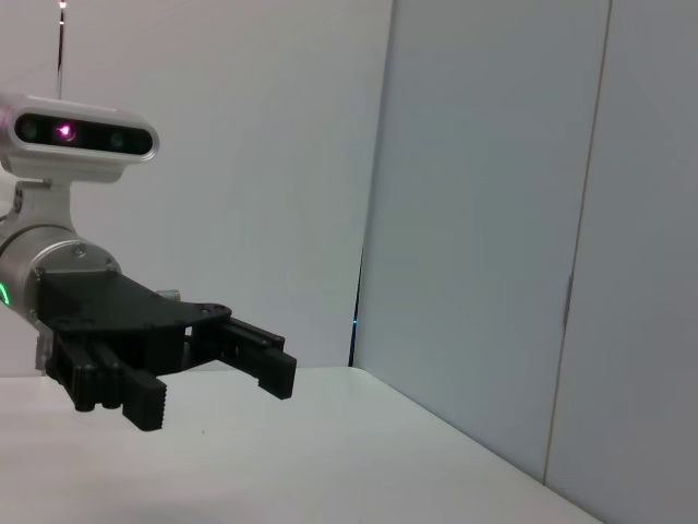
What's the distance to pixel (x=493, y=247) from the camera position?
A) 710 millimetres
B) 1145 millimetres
A
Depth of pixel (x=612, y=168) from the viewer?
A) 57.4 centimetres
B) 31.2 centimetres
A
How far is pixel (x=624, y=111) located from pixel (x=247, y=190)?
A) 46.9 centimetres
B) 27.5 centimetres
A
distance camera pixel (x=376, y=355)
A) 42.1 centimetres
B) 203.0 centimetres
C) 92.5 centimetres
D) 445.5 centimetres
C
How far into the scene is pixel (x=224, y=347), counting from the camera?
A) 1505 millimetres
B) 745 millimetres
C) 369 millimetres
C
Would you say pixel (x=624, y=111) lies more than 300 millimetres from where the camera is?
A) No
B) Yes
B
